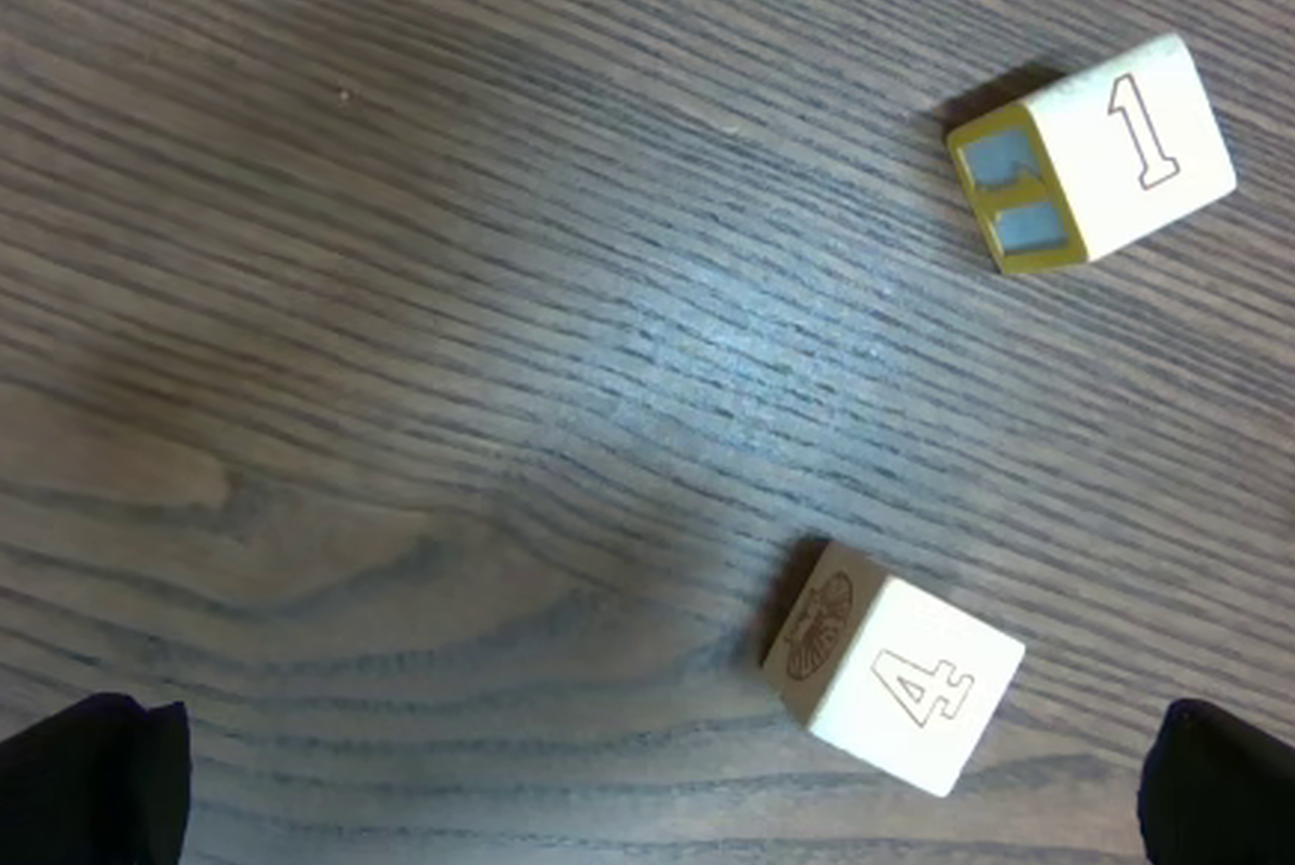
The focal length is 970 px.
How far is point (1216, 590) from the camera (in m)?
0.204
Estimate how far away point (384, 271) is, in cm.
17.5
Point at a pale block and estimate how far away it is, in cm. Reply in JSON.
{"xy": [892, 667], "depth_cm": 16.2}
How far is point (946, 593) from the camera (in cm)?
19.5
